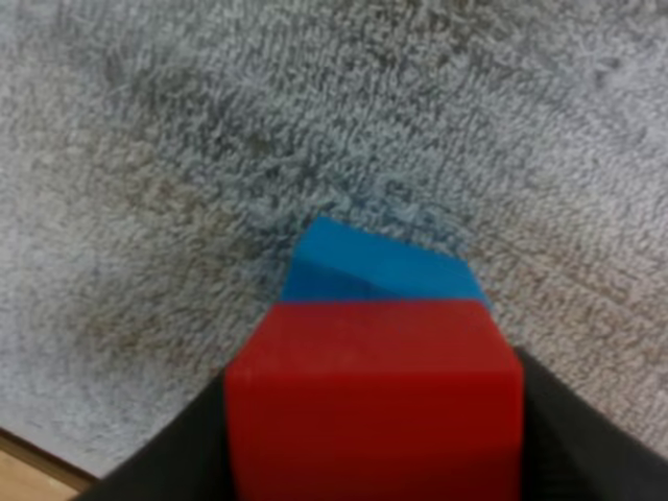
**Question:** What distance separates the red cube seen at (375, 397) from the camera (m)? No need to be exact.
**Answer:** 0.09m

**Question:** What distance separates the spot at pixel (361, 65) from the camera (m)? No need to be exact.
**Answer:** 0.15m

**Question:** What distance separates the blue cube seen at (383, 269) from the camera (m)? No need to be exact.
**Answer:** 0.13m

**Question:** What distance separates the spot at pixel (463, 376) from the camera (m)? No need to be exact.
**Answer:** 0.09m

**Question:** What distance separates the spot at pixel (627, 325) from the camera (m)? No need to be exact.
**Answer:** 0.16m

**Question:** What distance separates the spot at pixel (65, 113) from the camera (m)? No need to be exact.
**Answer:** 0.15m

